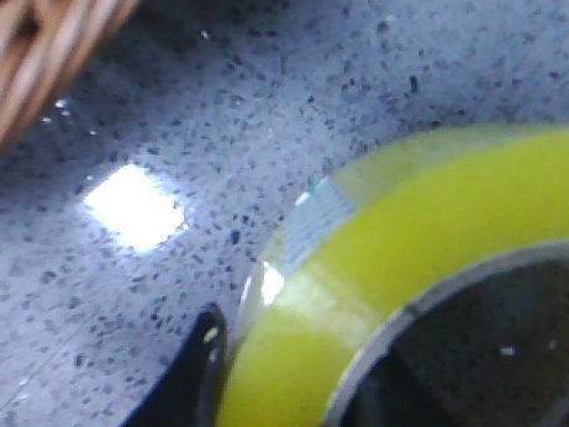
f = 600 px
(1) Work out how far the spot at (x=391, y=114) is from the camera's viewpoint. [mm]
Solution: 157 mm
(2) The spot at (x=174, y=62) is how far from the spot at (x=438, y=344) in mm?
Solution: 100 mm
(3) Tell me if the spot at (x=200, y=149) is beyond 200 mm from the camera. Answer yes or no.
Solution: No
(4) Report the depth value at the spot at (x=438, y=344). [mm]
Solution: 160 mm
